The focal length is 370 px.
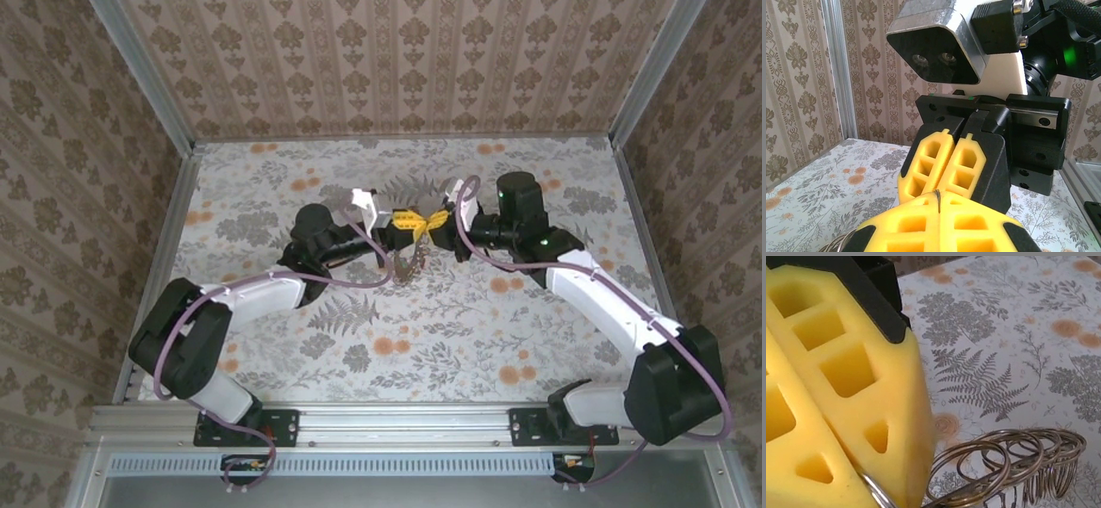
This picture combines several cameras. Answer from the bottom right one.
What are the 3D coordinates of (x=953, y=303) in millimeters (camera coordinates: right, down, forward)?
(33, -125, 599)

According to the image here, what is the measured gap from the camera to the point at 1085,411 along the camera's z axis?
408mm

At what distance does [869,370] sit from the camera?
8.0 cm

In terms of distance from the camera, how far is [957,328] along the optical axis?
55.1 cm

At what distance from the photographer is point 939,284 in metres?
0.648

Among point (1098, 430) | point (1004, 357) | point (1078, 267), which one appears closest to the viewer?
point (1098, 430)

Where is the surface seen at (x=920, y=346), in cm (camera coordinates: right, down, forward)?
(-1.8, -5.0, 53.1)

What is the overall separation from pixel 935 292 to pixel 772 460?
590 mm

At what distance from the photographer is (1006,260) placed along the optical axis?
0.680 m

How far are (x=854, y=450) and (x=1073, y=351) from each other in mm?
464

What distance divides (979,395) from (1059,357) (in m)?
0.122

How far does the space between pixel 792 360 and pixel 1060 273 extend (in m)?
0.628

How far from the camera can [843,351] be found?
76 mm

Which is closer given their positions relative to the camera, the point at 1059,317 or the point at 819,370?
the point at 819,370

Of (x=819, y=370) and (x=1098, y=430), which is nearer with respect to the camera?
(x=819, y=370)

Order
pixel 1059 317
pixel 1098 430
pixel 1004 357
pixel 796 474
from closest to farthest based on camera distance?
pixel 796 474
pixel 1098 430
pixel 1004 357
pixel 1059 317

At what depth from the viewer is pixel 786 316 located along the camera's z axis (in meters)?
0.087

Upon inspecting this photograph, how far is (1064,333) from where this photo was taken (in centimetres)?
51.2

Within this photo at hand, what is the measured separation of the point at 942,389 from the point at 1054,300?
0.809 ft

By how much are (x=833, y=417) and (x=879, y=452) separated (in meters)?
0.011

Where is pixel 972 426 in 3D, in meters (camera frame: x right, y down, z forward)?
(0.044, 0.050, 0.415)

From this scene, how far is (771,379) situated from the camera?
71mm
